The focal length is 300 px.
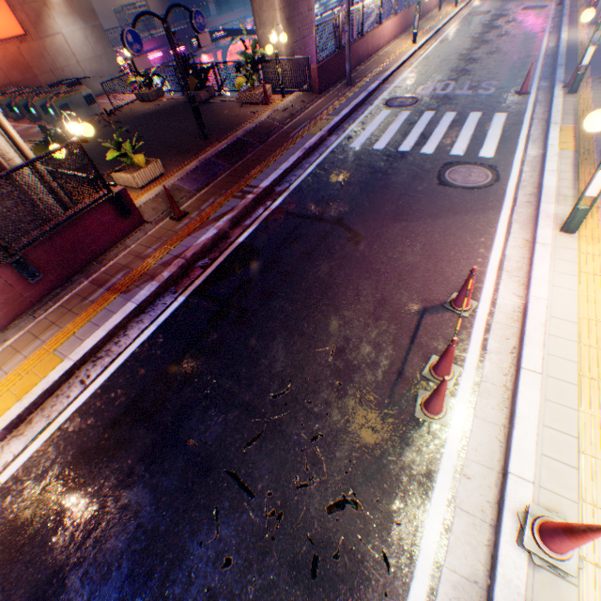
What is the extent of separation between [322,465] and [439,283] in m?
3.62

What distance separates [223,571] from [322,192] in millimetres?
7657

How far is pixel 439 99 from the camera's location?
1128cm

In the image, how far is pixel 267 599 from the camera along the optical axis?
2992 mm

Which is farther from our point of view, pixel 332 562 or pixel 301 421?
pixel 301 421

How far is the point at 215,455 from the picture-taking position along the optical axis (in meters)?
3.96

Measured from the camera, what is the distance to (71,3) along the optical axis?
755 inches

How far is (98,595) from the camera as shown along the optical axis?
10.5 feet

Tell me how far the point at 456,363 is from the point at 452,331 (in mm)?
580

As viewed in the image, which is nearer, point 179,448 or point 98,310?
point 179,448

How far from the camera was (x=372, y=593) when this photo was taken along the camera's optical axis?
115 inches

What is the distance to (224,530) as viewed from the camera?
3416 millimetres

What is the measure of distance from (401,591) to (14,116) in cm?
2531

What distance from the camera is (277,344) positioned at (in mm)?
4996

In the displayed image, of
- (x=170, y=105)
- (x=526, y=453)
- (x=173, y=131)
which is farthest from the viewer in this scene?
(x=170, y=105)

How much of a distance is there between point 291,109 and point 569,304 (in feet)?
37.5

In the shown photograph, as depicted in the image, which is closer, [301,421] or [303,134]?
[301,421]

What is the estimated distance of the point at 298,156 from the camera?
9211mm

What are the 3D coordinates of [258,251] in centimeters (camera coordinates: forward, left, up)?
(672, 93, 110)

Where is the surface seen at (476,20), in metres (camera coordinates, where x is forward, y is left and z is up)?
(19.61, -11.49, 18.29)

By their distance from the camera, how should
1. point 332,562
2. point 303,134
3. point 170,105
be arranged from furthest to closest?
1. point 170,105
2. point 303,134
3. point 332,562

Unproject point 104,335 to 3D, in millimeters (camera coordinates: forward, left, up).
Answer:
(5398, 3517, -633)

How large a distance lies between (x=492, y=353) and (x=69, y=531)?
235 inches
